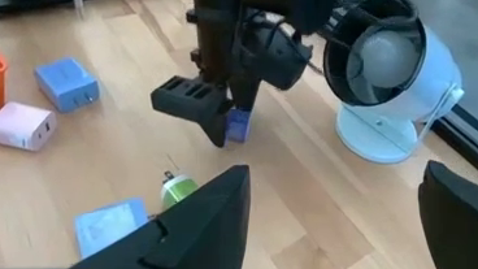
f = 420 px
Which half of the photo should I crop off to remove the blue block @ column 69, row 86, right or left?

left

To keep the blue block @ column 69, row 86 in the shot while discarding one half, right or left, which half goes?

right

